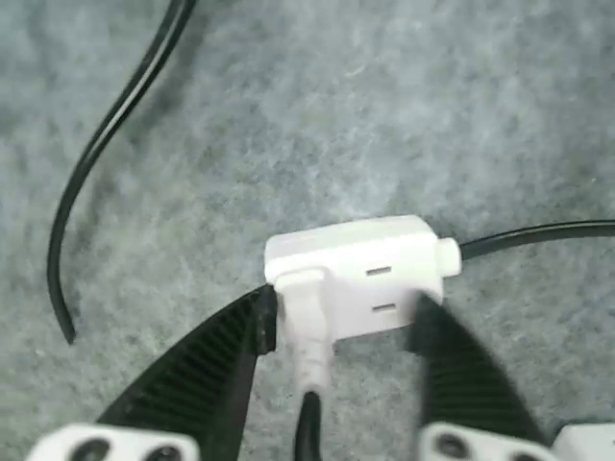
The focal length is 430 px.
Query: Between the point at (x=253, y=340) and the point at (x=589, y=375), how much farther out is the latter (millimeters)?
Result: 56
Query: Work out how far the white outlet socket at (x=384, y=252) is from the camera's viewpoint. In millimeters, please.
Result: 129
Query: I'd like the distance from the camera to the point at (x=481, y=208). In millimeters, please.
Result: 139
Query: Please give distance of the point at (x=589, y=375) from the white outlet socket at (x=384, y=252). In millimeters, please.
Result: 105
